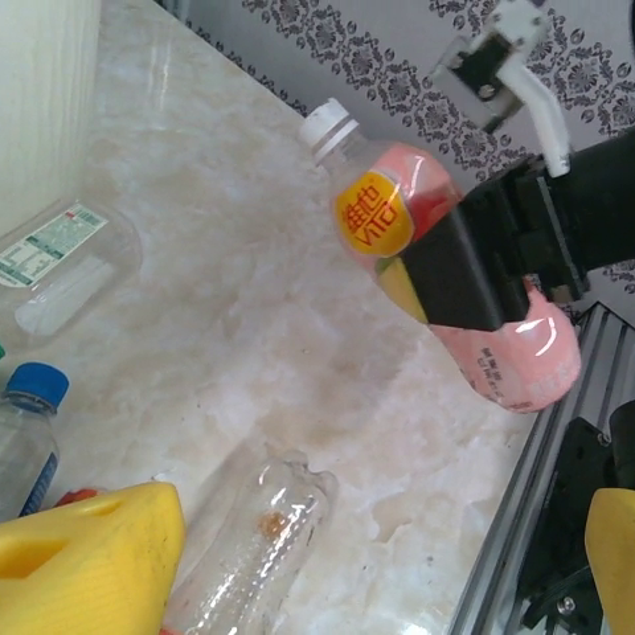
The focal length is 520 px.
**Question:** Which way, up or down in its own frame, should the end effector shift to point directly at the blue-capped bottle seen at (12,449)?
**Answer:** down

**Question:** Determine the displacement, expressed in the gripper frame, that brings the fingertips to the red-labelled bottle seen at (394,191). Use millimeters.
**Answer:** right 4 mm, then up 18 mm, then forward 186 mm

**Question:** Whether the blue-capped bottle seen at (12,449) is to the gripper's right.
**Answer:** nope

